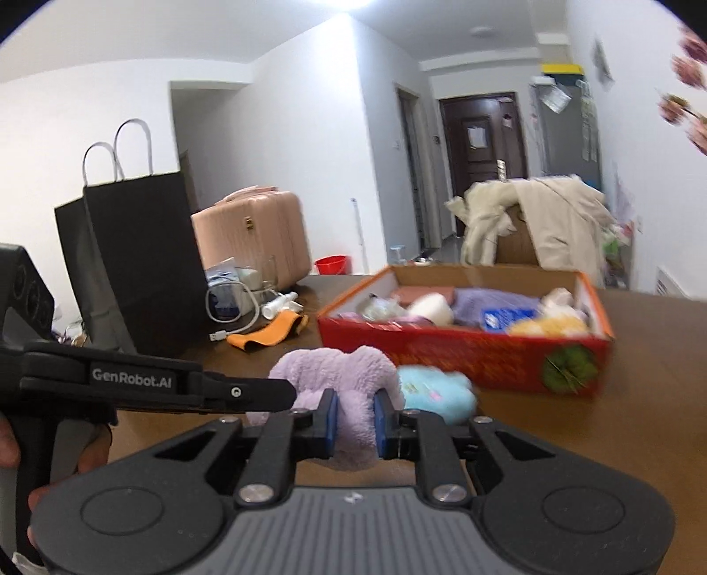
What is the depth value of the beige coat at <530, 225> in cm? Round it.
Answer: Approximately 96 cm
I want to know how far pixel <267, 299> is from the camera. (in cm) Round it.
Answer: Approximately 67 cm
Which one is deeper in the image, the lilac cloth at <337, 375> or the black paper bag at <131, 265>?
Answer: The black paper bag
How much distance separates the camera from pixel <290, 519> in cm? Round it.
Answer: Approximately 5 cm
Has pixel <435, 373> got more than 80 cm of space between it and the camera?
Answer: No
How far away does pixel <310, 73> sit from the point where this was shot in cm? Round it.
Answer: Approximately 249 cm
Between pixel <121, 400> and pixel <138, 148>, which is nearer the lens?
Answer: Pixel <121, 400>
